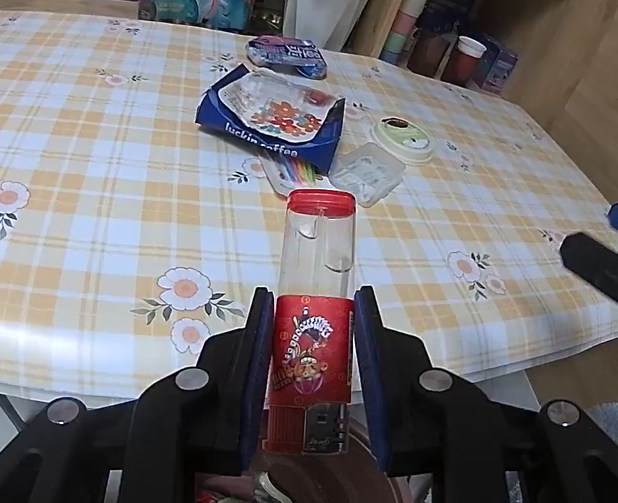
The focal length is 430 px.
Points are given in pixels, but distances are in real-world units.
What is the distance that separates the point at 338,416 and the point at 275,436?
0.018 meters

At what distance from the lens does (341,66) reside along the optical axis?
66.9 cm

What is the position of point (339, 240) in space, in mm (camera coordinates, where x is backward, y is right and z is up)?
(-132, 9, 3)

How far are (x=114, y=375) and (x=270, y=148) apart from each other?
252mm

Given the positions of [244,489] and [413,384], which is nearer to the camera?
[413,384]

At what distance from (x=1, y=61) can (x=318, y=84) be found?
0.451m

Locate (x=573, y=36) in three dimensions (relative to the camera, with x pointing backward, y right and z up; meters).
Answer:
(-0.739, 0.598, 0.456)

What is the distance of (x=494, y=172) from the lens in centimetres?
57.9

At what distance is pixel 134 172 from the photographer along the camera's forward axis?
0.359 meters

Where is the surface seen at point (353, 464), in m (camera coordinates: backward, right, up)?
(-0.454, 0.051, -0.248)

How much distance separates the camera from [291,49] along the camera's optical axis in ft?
1.955

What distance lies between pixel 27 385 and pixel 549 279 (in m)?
0.511

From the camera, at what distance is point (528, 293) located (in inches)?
16.35

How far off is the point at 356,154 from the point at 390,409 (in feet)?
1.432

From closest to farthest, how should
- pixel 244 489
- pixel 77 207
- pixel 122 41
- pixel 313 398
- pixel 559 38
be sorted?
pixel 313 398, pixel 77 207, pixel 122 41, pixel 244 489, pixel 559 38

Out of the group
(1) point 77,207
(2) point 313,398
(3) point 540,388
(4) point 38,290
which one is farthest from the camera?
(3) point 540,388

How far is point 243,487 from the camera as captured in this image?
571mm

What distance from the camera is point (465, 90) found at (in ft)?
2.659

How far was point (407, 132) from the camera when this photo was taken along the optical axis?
20.92 inches

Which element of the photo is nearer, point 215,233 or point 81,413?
point 81,413

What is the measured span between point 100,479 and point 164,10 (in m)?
0.724

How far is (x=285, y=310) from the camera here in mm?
121

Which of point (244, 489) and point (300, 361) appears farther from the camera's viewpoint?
point (244, 489)
